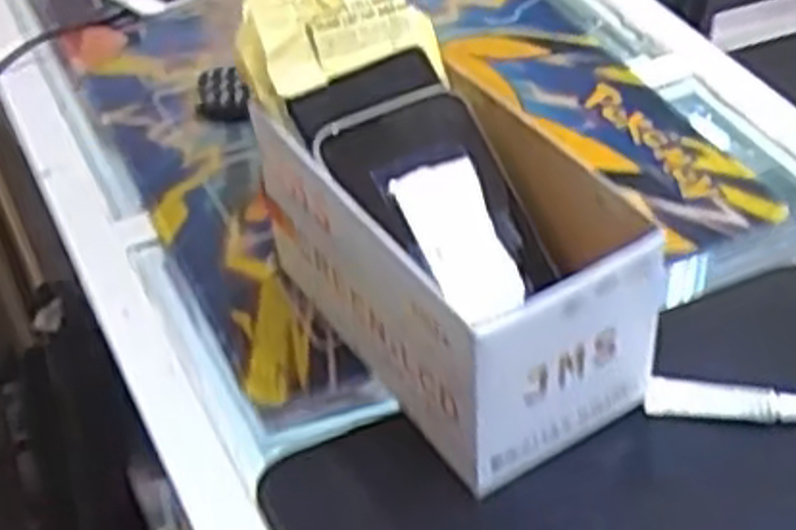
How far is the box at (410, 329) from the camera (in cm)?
49.2
